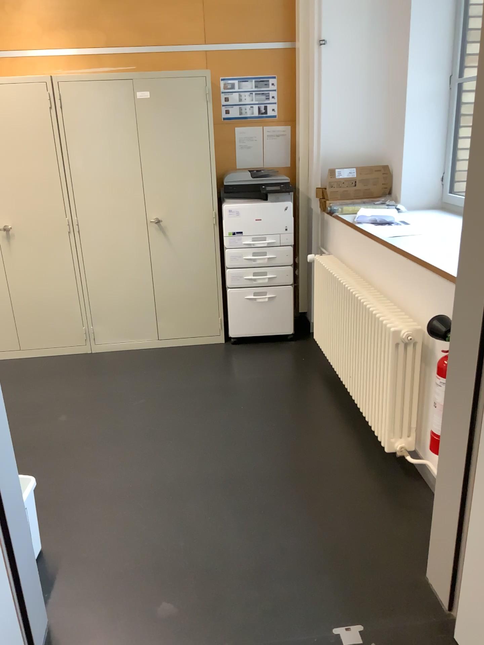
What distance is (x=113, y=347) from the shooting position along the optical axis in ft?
13.2

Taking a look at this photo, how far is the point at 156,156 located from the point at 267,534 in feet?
8.32

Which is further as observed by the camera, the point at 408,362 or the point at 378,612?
the point at 408,362

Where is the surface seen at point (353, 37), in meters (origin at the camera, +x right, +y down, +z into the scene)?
(0.75, -1.87, 3.60)

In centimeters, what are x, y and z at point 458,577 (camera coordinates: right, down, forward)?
(64, 76, 157)

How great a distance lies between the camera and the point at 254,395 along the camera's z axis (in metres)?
3.25

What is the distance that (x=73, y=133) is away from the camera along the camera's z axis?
351cm

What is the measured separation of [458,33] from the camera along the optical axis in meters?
3.40

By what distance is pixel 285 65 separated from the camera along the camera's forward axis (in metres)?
3.98

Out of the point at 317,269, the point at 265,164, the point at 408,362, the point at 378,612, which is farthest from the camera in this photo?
the point at 265,164

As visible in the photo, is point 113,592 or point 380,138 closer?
point 113,592

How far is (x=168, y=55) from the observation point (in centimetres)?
387

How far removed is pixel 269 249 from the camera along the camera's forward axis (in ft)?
12.6

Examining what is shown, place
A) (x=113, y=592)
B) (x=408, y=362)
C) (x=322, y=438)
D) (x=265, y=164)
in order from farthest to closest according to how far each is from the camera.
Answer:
(x=265, y=164) > (x=322, y=438) > (x=408, y=362) > (x=113, y=592)

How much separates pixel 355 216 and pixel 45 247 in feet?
6.93

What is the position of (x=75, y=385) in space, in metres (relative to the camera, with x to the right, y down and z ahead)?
(-1.07, 0.45, 3.46)

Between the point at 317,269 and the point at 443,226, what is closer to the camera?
the point at 443,226

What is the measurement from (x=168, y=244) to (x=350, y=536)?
94.7 inches

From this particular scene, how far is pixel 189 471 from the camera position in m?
2.53

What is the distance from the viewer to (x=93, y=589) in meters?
1.88

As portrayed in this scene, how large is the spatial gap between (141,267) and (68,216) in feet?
1.97

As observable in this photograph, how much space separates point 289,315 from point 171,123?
1583 mm

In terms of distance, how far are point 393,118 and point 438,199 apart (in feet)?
2.17
